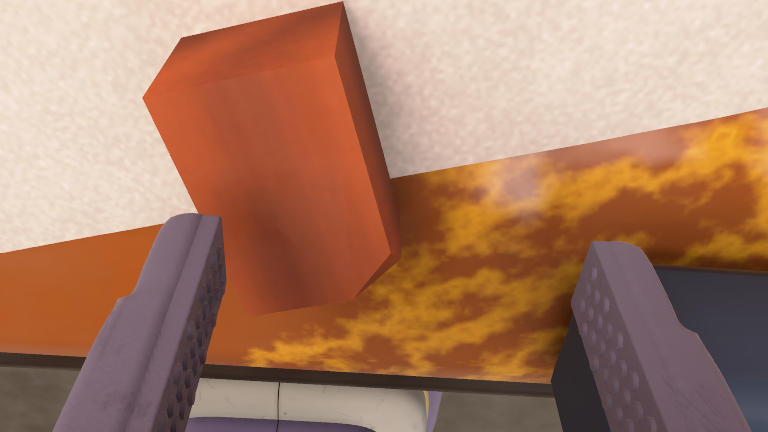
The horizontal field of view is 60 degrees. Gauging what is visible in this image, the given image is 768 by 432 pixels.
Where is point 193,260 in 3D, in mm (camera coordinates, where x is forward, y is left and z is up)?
(112, 32, -7)

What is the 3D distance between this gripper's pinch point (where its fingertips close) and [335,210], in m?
0.02

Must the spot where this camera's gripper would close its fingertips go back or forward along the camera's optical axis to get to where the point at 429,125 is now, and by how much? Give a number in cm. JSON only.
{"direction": "forward", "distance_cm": 3.5}

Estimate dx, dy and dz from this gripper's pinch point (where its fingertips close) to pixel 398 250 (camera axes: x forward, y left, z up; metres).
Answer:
(0.035, 0.000, 0.000)

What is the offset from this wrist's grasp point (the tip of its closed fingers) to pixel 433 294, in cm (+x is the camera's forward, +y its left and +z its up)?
(7.0, -1.1, -1.5)

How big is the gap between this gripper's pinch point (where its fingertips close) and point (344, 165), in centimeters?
2.3

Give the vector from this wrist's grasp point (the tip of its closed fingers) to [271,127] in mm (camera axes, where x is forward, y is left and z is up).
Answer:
(2, 26, 26)

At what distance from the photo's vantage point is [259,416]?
437 mm

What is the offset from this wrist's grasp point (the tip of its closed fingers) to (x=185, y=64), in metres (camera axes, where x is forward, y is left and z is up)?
(0.007, 0.045, 0.040)

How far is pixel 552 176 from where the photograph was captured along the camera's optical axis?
175 millimetres

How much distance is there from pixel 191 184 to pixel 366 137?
38 millimetres

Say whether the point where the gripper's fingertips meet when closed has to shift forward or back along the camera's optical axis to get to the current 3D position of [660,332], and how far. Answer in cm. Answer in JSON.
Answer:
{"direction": "back", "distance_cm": 2.3}

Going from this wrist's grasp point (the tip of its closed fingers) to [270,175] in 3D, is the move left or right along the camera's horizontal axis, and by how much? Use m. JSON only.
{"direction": "left", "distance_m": 0.027}

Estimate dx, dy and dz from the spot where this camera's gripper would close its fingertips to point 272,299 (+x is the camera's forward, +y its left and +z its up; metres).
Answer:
(0.029, 0.031, -0.011)

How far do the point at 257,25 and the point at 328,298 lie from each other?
2.53 inches

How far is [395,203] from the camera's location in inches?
6.94

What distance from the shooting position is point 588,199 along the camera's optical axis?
179mm

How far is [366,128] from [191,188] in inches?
1.56

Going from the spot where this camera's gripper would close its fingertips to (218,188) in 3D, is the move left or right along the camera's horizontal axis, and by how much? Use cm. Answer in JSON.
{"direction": "left", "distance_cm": 3.9}

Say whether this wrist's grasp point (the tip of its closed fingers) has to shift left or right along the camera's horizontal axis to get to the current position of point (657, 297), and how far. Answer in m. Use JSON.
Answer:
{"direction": "right", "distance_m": 0.042}
